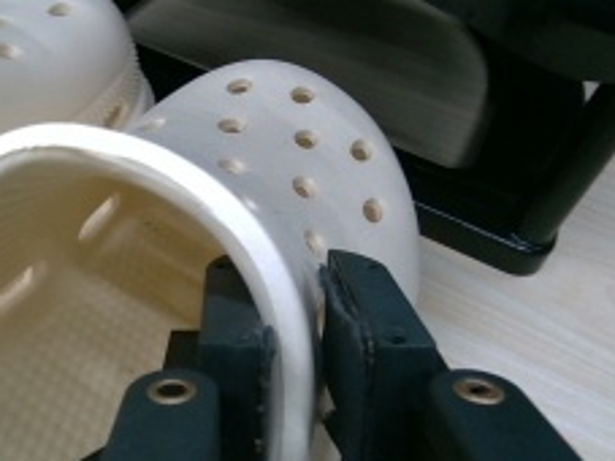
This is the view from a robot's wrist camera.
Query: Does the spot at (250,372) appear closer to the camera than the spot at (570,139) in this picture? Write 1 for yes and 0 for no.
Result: 1
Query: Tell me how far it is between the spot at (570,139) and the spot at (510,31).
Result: 0.053 meters
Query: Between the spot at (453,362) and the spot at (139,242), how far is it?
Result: 0.112 meters
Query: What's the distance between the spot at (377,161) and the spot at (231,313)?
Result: 0.097 meters
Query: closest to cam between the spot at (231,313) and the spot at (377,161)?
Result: the spot at (231,313)
